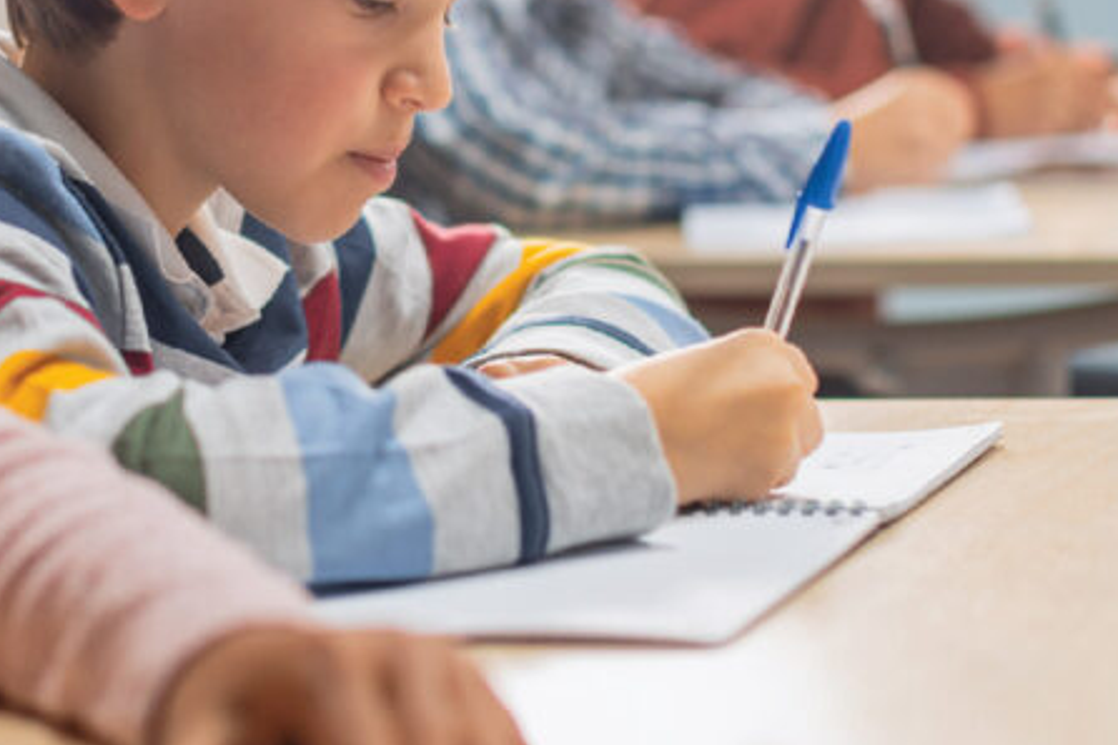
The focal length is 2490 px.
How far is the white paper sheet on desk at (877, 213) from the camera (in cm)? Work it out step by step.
Edge pixels: (679, 229), (1032, 211)
Physical span ~ 28.5 cm
Apparent span = sqrt((1032 - 679)**2 + (229 - 211)**2) = 353 px
Distance = focal length * physical span / apparent span = 2490 * 28.5 / 353 = 201.0 cm
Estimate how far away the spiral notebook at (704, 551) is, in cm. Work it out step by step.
Edge pixels: (377, 624), (997, 421)
Physical span ~ 21.0 cm
Apparent span = sqrt((997 - 377)**2 + (624 - 421)**2) = 652 px
Distance = focal length * physical span / apparent span = 2490 * 21.0 / 652 = 80.2 cm
